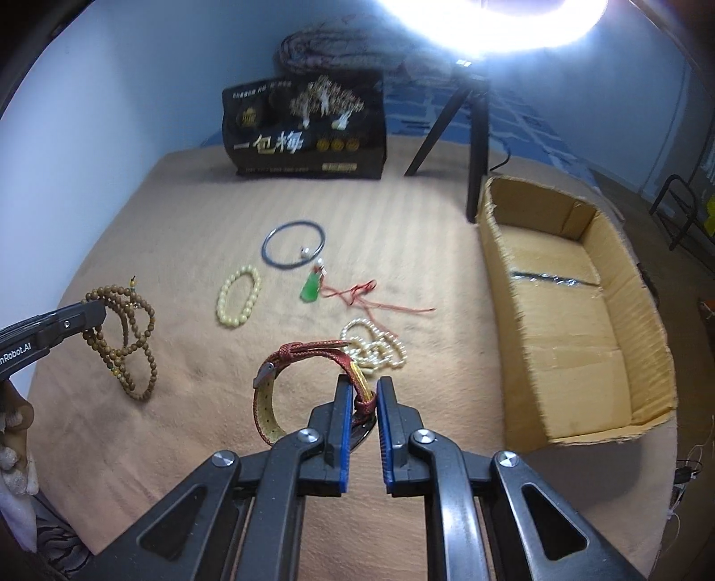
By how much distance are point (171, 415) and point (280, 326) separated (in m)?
0.132

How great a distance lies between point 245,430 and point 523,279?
0.930 ft

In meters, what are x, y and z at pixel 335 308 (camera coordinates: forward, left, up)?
(0.239, 0.022, 0.002)

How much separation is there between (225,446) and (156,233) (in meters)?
0.337

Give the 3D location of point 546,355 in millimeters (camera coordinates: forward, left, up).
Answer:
(194, -160, -39)

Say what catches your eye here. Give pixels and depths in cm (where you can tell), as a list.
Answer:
- dark thin bangle (293,244)
- pale yellow bead bracelet (239,296)
- open cardboard box (577,340): 19.9 cm
- red leather-strap wristwatch (313,353): 11.4 cm

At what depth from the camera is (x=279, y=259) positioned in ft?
0.897

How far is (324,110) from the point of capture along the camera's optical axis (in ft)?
0.919

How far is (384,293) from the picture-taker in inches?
9.60

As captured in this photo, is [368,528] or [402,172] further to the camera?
[402,172]

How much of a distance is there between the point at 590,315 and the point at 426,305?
18.4 centimetres

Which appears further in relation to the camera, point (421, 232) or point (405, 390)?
point (421, 232)

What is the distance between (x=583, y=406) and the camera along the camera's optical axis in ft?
0.544

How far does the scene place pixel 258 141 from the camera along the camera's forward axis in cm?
31.3

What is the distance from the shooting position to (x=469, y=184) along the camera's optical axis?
28.1 centimetres

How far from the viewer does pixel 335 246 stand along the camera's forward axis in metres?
0.278

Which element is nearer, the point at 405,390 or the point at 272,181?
the point at 405,390

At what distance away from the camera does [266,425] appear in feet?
0.390
